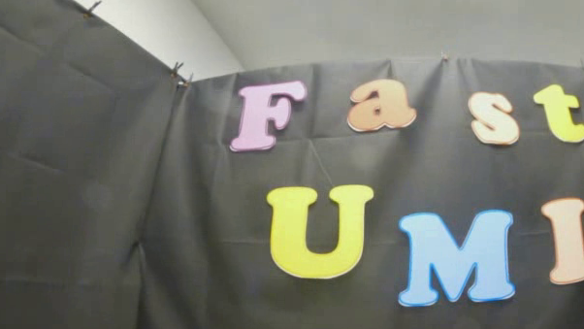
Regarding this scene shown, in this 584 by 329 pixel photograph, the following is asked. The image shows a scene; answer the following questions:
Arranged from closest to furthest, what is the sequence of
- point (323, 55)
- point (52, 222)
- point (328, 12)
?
point (52, 222), point (328, 12), point (323, 55)

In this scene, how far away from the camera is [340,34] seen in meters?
2.751

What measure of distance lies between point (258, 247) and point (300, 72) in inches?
35.00

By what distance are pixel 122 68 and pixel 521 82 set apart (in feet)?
5.944

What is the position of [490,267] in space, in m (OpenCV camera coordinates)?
(0.605, 0.344, 0.756)

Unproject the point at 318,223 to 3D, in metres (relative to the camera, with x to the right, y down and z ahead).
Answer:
(0.085, 0.217, 0.980)

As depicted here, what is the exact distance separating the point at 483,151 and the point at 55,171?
1496mm

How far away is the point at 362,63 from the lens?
50.90 inches

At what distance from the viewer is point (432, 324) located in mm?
731

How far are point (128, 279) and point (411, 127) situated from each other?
4.000 ft

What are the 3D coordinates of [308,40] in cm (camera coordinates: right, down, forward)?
(14.7, -142.0, 288.5)

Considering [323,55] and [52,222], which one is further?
[323,55]

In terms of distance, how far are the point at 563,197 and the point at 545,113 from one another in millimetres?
420

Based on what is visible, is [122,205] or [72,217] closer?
[72,217]

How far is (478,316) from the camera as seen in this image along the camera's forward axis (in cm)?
69.1

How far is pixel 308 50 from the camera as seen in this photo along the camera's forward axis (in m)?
3.014

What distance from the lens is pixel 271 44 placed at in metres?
3.013

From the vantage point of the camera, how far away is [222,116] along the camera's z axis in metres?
1.344

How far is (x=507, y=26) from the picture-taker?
2.057 m

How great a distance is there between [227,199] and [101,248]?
1.702 ft

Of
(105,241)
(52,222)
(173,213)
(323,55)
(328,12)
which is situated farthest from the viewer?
(323,55)

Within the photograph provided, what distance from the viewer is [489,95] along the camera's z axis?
1.033m

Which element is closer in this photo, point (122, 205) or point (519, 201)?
point (519, 201)
